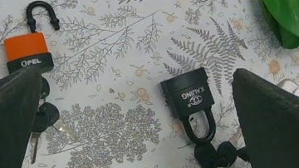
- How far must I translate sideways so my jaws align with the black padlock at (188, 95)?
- right: 5.9cm
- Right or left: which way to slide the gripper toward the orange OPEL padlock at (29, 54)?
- left
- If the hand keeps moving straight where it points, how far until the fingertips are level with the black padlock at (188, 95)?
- around 11.0cm
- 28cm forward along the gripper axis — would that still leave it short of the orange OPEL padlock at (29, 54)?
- no
